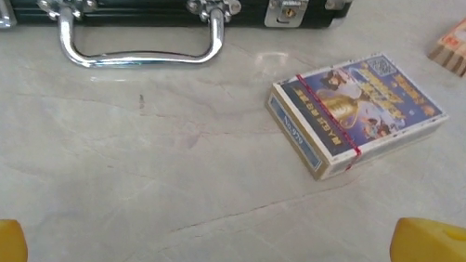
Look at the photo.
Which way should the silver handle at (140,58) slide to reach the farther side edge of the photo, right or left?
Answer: right
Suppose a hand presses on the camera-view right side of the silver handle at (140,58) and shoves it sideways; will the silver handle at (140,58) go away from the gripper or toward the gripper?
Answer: away from the gripper
